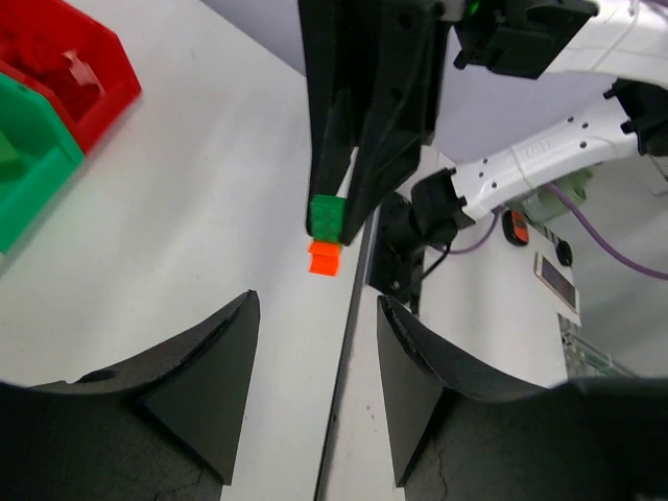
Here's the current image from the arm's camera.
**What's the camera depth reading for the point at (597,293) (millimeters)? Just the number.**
1358

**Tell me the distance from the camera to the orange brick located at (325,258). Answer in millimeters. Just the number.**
221

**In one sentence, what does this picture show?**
A wrist camera's view past its own black gripper fingers shows another black gripper holding a green and orange piece over a white table, with coloured bins at the left.

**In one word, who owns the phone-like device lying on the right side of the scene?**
Unknown

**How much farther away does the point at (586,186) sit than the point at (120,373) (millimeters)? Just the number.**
900

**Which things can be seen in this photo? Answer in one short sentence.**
There are black robot grippers, white robot arms, a green and orange piece, red and green bins, a white table, a purple cable and a phone-like device.

